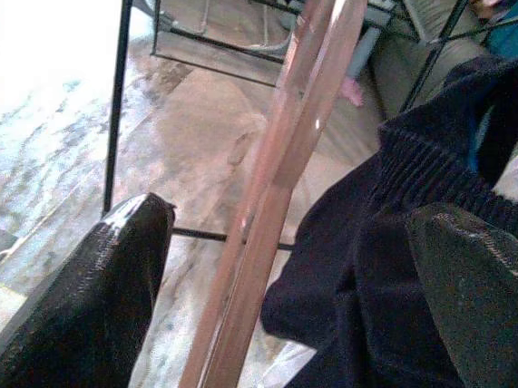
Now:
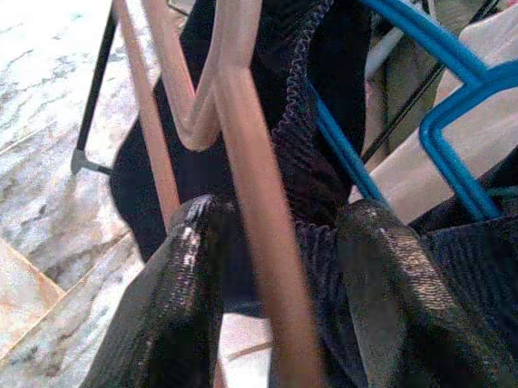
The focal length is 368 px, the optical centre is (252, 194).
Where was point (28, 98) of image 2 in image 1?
[48, 172]
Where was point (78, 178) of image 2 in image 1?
hidden
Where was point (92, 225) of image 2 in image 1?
hidden
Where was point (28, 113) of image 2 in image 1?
[51, 186]
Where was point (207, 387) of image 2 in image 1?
on the gripper
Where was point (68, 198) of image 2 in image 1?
hidden
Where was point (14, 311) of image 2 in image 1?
hidden
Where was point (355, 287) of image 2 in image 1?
on the gripper
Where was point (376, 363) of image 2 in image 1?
on the gripper
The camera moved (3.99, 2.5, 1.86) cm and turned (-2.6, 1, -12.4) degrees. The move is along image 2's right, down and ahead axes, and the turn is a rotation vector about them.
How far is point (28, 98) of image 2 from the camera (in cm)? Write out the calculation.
In image 1: (48, 172)
Lens distortion: small
With the camera's turn undone = (48, 172) rotated by (2.6, -1, 12.4) degrees = (50, 110)
Disparity in x = 50 - 28 = 22 px
Pixels from centre = 50 - 252 = -202 px
Depth = (focal length × move right - pixels from centre × move ahead) / disparity = (368 × 3.99 - (-202) × 1.86) / 22 = (1468.32 - (-375.72)) / 22 = 1844.04 / 22 = 83.8 cm
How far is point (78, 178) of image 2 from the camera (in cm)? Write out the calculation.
In image 1: hidden, so can't triangulate
Estimated depth ≈ 81.8 cm
